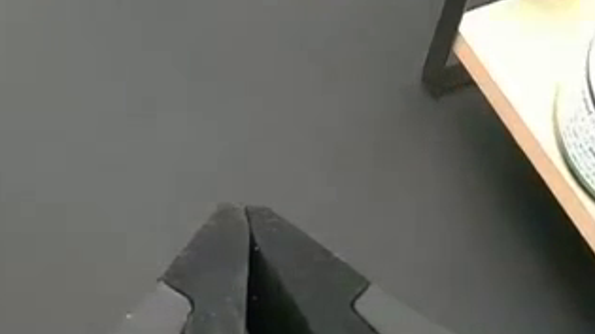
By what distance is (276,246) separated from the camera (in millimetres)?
88

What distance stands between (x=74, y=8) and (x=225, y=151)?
11.8 centimetres

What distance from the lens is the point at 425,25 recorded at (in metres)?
0.31

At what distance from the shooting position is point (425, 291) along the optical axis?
254 millimetres

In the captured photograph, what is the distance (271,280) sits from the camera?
0.270 feet

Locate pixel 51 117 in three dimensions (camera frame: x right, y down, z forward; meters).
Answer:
(-0.117, -0.023, 0.277)

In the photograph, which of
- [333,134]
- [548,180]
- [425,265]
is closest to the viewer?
[548,180]

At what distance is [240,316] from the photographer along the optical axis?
0.226 feet

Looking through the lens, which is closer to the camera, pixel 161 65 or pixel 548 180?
pixel 548 180

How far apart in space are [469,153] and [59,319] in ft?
0.61

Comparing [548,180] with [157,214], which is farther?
[157,214]

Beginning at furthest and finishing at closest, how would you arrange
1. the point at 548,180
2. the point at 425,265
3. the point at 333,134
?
the point at 333,134 → the point at 425,265 → the point at 548,180

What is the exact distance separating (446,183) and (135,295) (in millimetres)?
138

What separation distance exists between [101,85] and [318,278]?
235 mm

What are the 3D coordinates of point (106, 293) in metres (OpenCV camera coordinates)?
(-0.078, 0.052, 0.244)

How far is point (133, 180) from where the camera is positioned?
10.46 inches

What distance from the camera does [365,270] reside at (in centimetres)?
25.6

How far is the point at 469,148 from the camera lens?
0.926ft

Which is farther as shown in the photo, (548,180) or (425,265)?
(425,265)

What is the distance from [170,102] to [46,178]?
6.7 centimetres

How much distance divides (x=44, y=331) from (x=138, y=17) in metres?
0.16

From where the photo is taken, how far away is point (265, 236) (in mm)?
91

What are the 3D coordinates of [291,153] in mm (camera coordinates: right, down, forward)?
(-4, -6, 276)
